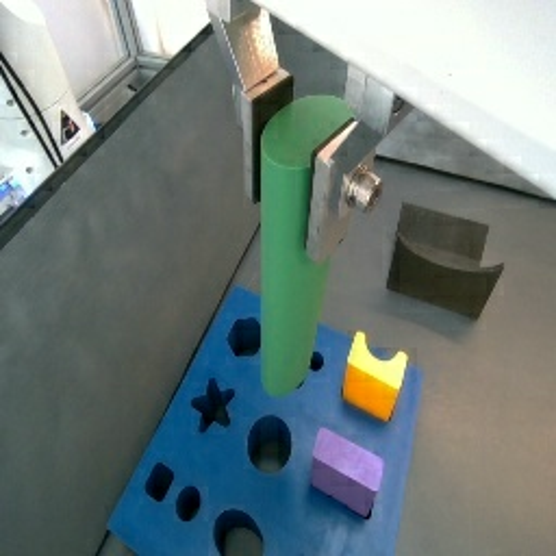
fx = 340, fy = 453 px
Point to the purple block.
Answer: (348, 468)
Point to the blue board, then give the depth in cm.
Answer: (187, 468), 31.9cm
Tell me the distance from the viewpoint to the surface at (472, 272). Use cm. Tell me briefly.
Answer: Looks like 40.7cm.
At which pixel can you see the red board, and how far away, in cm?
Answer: I don't see the red board anywhere in the frame.
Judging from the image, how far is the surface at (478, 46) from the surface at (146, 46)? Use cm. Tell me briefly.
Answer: They're about 111.5cm apart.
